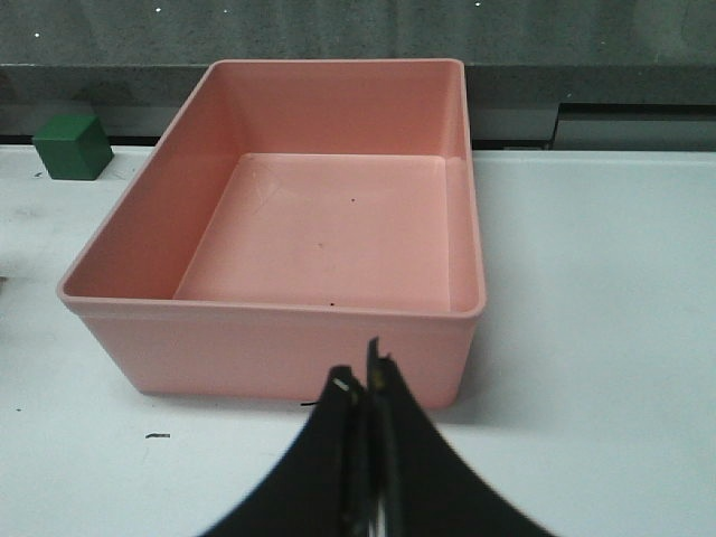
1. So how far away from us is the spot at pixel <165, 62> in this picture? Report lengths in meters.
0.552 meters
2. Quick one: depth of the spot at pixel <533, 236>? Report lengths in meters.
0.479 meters
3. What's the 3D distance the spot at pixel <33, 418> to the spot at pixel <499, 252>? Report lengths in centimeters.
36.7 centimeters
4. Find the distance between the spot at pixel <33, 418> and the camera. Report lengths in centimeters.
36.9 centimeters
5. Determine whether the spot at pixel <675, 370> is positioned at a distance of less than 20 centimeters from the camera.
no
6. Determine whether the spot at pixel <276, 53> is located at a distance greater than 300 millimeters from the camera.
yes
